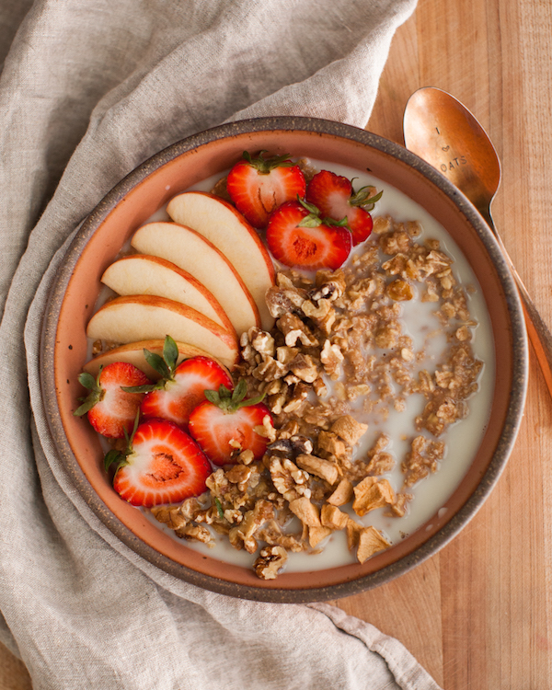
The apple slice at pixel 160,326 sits 30.3 centimetres from the camera.
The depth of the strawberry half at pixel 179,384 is 30.1 centimetres.
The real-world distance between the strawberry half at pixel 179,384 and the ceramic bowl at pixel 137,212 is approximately 7.4 centimetres.
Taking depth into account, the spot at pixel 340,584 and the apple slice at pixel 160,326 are 12.4 centimetres apart.
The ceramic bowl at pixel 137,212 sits 31.3 centimetres from the camera.
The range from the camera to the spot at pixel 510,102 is 33.3 centimetres.
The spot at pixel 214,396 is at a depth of 29.6 centimetres.
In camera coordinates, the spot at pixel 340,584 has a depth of 29.6 centimetres.
